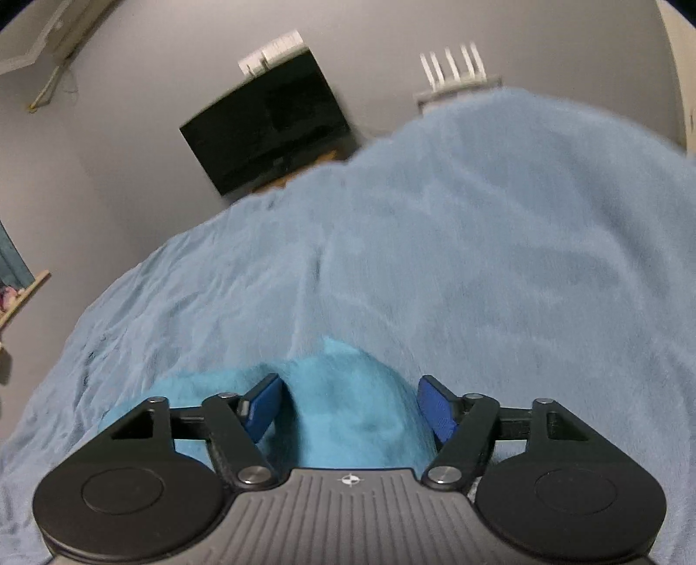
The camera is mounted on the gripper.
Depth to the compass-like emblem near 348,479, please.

Estimated at 0.06 metres.

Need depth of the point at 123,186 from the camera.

Roughly 1.80 metres.

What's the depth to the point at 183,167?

Its depth is about 1.74 metres.

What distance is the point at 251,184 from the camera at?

The camera is 1.77 metres from the point at 251,184.

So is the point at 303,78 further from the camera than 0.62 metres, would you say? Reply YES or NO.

YES

